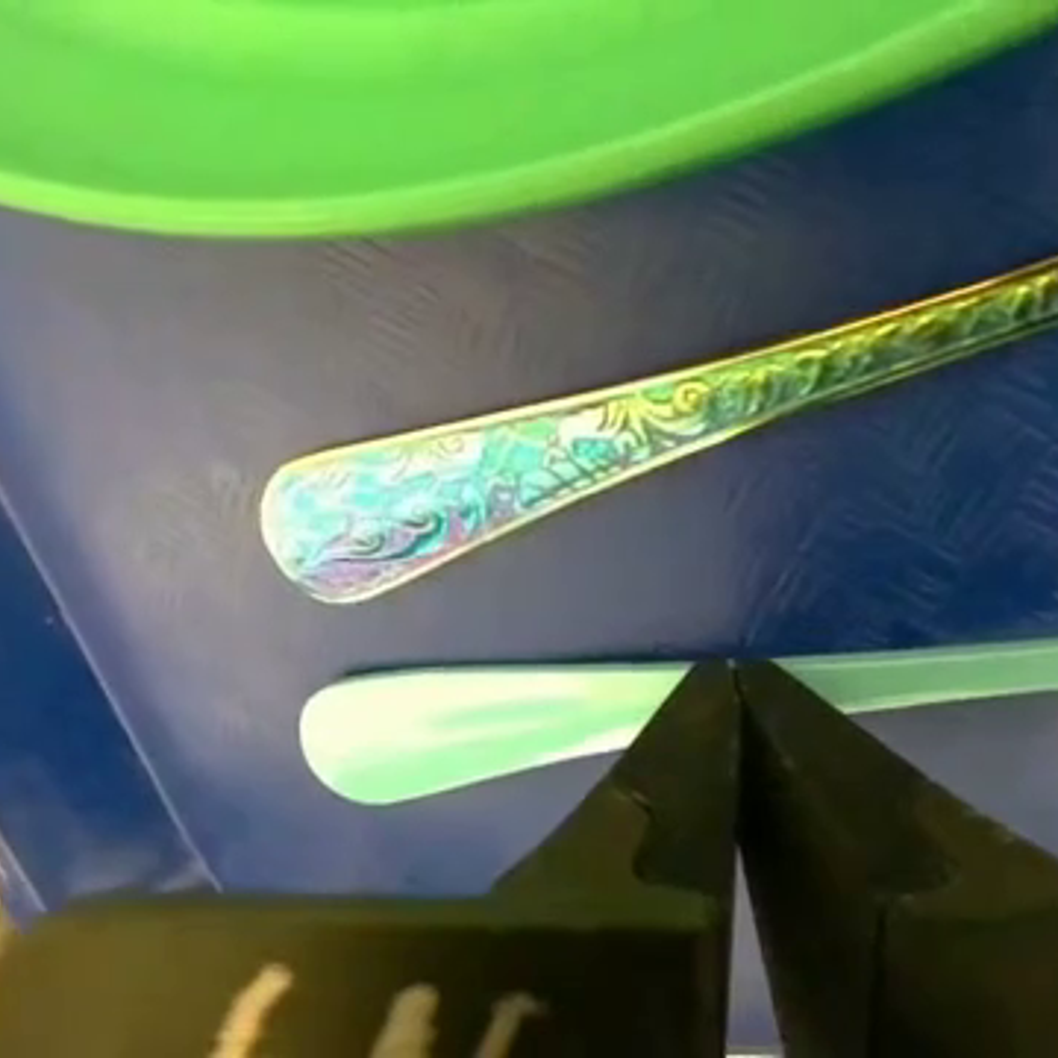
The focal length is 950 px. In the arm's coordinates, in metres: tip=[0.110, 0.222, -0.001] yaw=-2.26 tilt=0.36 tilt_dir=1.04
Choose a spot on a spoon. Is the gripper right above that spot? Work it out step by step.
Spoon: at (871, 700)
Spot straight below the gripper: (748, 661)
Error right in the picture ≈ 0.015 m
Error up in the picture ≈ -0.001 m
Picture right, in the arm's axes = (cos(yaw), sin(yaw)) = (cos(-2.26), sin(-2.26)) = (-0.636, -0.772)
Picture up, in the arm's axes = (-sin(yaw), cos(yaw)) = (0.772, -0.636)
Move = error right × picture right + error up × picture up = 0.015 × (-0.636, -0.772) + (-0.001) × (0.772, -0.636) = (-0.010, -0.011) m
Target = tip + move = (0.110, 0.222) + (-0.010, -0.011) = (0.100, 0.211) m
Distance to move = √((-0.010)² + (-0.011)²) = 0.015 m
Lined up (within 0.02 m)? 0.015 < 0.02, so yes
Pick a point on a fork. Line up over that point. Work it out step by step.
Fork: at (692, 398)
Spot straight below the gripper: (748, 661)
Error right in the picture ≈ -0.008 m
Error up in the picture ≈ 0.033 m
Picture right, in the arm's axes = (cos(yaw), sin(yaw)) = (cos(-2.26), sin(-2.26)) = (-0.636, -0.772)
Picture up, in the arm's axes = (-sin(yaw), cos(yaw)) = (0.772, -0.636)
Move = error right × picture right + error up × picture up = -0.008 × (-0.636, -0.772) + 0.033 × (0.772, -0.636) = (0.031, -0.015) m
Target = tip + move = (0.110, 0.222) + (0.031, -0.015) = (0.141, 0.207) m
Distance to move = √(0.031² + (-0.015)²) = 0.034 m
Lined up already (within 0.02 m)? 0.034 ≥ 0.02, so no
